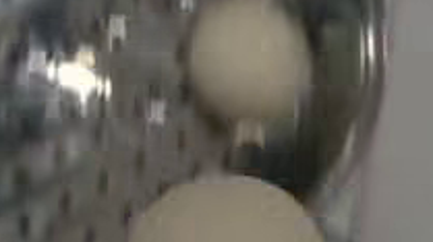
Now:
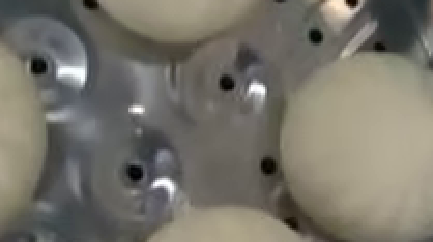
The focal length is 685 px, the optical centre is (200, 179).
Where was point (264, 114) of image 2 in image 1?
[188, 19]
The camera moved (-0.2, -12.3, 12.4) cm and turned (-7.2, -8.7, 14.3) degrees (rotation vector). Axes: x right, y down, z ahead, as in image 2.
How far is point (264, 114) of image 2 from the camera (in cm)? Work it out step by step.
Same point in image 1: (188, 19)
Lens distortion: small
Corrected for the turn = (188, 19) rotated by (7.2, 8.7, -14.3) degrees = (241, -80)
Disparity in y = -80 − 114 = -194 px
Pixels from centre = -80 − 179 = -259 px
Depth = (focal length × move down − pixels from centre × move ahead) ÷ disparity = (685 × (-12.3) − (-259) × 12.4) ÷ (-194) = (-8425.5 − (-3211.6)) ÷ (-194) = -5213.9 ÷ (-194) = 26.9 cm
